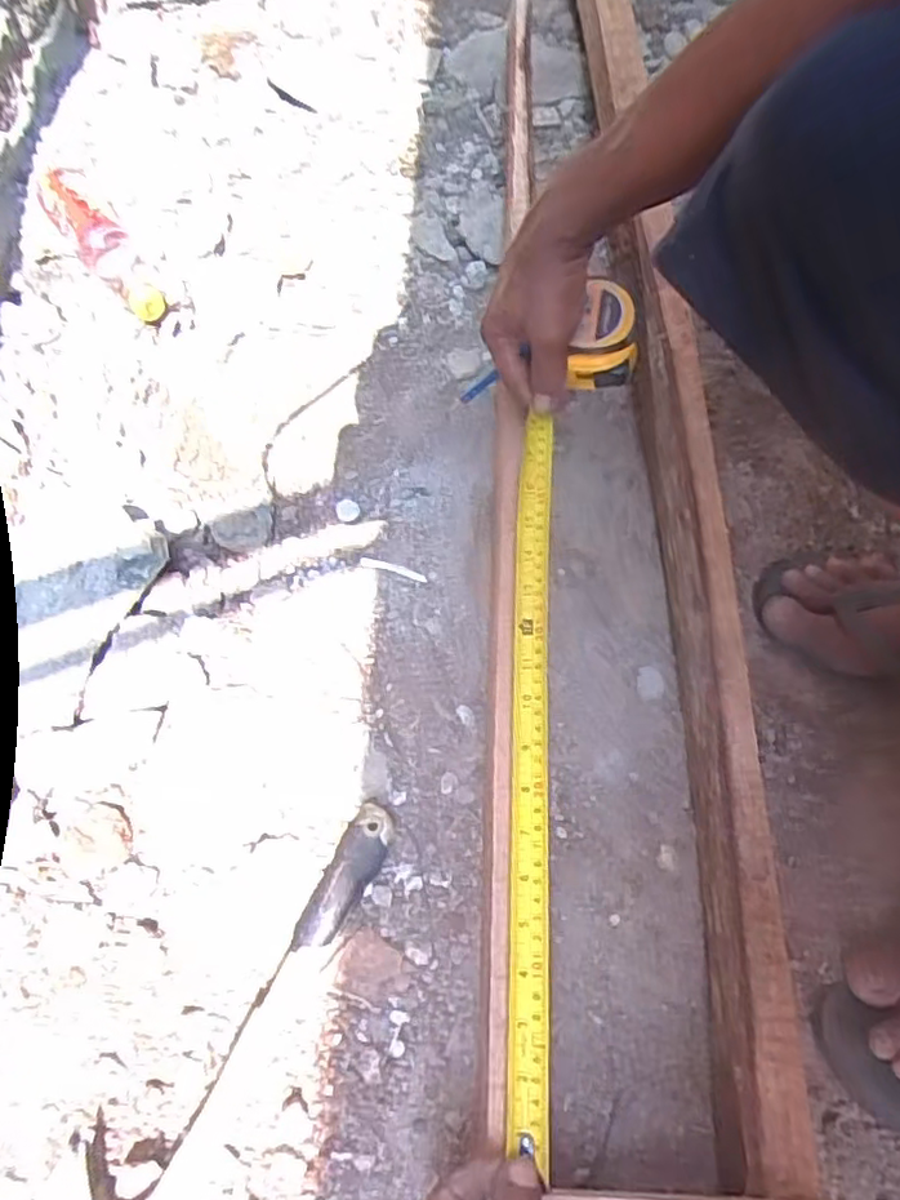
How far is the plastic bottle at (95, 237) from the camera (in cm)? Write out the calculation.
Edge pixels: (44, 173), (163, 319)
Physical size ~ 17.8 cm
Apparent size = sqrt((163 - 44)**2 + (319 - 173)**2) = 188 px
Focal length ~ 780 px
Distance = focal length * physical size / apparent size = 780 * 17.8 / 188 = 73.9 cm
